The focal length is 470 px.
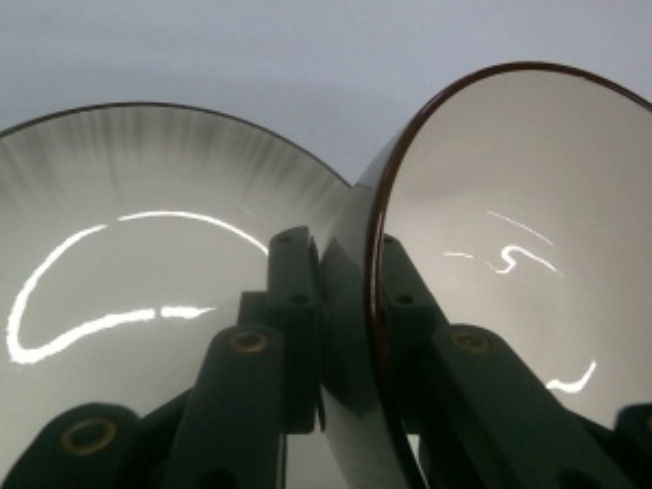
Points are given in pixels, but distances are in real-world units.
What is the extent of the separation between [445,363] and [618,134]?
113 mm

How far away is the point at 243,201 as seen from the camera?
0.179 metres

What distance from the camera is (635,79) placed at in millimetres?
416

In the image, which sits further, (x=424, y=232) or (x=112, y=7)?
(x=112, y=7)

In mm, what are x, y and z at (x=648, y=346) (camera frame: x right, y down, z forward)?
(104, 33, 162)

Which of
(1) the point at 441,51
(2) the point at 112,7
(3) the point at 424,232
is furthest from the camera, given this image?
(1) the point at 441,51

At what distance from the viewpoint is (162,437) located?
2.43 inches

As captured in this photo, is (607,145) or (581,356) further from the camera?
(581,356)

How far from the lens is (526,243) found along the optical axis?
6.83 inches

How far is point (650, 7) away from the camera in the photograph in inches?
19.34

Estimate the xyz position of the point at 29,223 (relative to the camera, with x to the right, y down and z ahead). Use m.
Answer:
(-0.093, -0.006, 0.140)

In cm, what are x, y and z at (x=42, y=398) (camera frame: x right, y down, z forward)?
(-8.5, 4.6, 13.5)

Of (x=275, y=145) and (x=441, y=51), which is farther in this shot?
(x=441, y=51)

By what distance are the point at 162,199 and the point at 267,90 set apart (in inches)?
3.36

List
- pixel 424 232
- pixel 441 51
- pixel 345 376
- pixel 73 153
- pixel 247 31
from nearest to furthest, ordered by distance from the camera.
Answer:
pixel 345 376 < pixel 73 153 < pixel 424 232 < pixel 247 31 < pixel 441 51

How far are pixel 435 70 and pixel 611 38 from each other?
236 mm

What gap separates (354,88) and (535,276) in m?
0.133

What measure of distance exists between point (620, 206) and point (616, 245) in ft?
0.048

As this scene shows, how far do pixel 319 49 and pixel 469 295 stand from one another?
0.495 feet

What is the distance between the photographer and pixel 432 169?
148 millimetres

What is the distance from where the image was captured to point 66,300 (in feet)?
0.477

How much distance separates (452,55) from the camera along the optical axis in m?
0.302

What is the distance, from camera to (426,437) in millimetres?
72
